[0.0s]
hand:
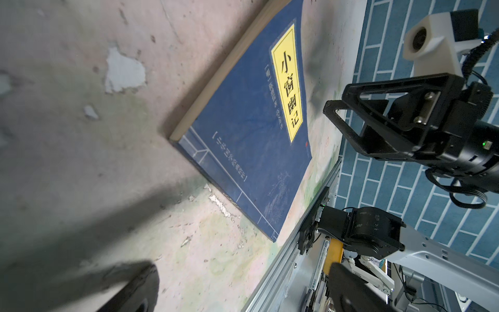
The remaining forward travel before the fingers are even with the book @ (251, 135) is 6.3 cm.
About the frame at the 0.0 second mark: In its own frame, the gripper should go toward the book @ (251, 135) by 0.8 cm to the right and 5.2 cm up.
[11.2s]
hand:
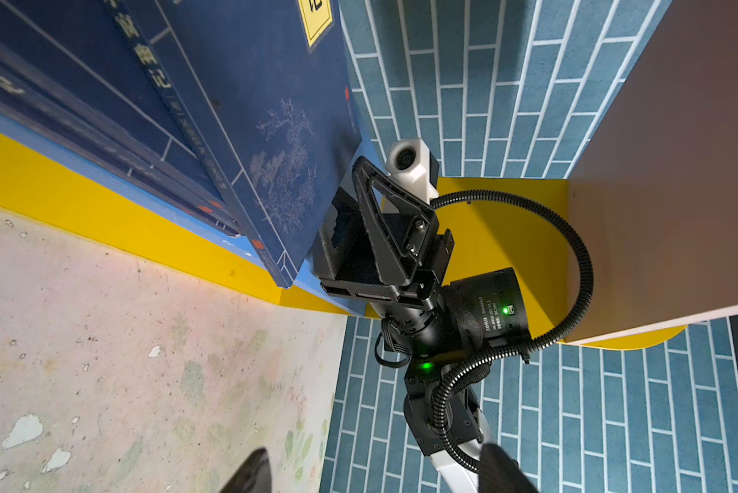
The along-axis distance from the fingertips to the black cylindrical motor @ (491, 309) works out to 15.6 cm.
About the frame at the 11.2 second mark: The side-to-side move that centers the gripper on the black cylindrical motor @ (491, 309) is 9.2 cm to the right.
